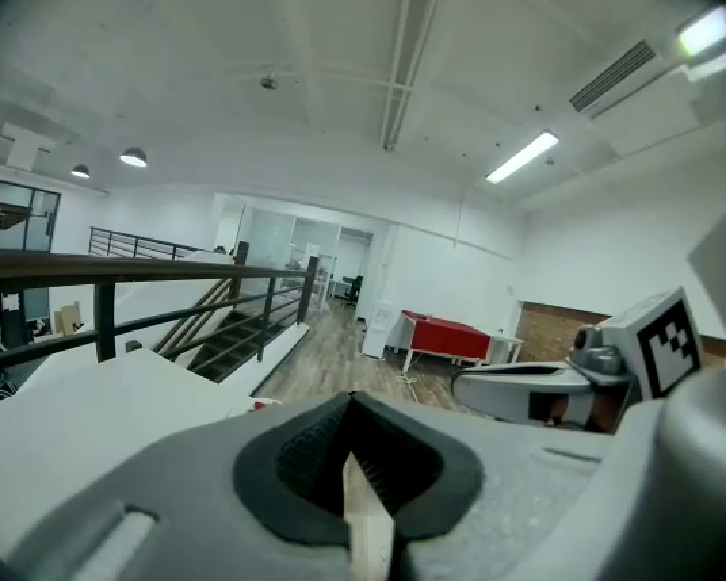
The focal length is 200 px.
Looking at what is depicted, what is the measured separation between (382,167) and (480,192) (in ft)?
6.043

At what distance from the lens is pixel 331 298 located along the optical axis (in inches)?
288.73

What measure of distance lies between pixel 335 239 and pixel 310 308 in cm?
195.6

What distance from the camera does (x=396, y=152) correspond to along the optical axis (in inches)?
126.38

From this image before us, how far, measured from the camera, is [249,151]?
3.107 m

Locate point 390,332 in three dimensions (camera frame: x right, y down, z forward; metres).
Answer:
(0.478, 0.718, 3.438)

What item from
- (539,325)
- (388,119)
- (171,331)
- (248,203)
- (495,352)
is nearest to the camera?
(171,331)

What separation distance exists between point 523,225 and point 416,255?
2.344 metres

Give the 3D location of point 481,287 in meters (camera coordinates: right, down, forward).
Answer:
(2.132, -0.056, 3.417)

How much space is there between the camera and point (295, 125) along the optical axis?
3.082m

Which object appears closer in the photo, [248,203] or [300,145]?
[300,145]

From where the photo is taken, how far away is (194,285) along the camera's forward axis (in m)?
2.359

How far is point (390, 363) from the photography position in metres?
2.885

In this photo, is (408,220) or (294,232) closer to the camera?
(408,220)

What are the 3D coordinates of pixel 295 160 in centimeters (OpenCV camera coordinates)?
(-116.6, -232.9, 317.8)

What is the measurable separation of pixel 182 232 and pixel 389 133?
4552 mm

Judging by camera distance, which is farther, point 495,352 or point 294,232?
point 294,232

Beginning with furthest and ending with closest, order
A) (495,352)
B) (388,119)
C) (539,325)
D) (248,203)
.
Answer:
(248,203), (495,352), (539,325), (388,119)

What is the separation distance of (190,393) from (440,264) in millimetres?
3558

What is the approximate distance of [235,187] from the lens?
10.475 ft

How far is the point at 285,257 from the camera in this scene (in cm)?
511.0

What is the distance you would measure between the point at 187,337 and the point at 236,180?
2.901 m

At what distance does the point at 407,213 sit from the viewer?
3293 millimetres
